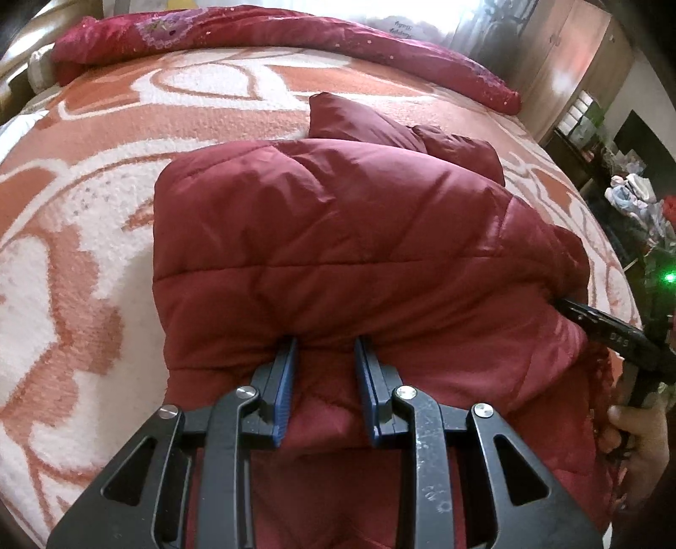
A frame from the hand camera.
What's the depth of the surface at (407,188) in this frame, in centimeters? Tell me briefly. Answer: The distance between the lens and the surface at (407,188) is 10.8 cm.
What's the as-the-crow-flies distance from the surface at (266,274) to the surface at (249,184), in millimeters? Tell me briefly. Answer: The surface at (266,274) and the surface at (249,184) are 38 mm apart.
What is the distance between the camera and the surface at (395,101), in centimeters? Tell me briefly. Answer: Along the camera's viewing axis, the surface at (395,101) is 40.5 cm out.
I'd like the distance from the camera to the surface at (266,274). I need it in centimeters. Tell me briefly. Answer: The camera sees the surface at (266,274) at a depth of 10.0 cm.
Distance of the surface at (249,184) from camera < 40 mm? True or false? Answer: false
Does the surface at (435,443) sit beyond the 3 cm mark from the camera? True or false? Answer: true
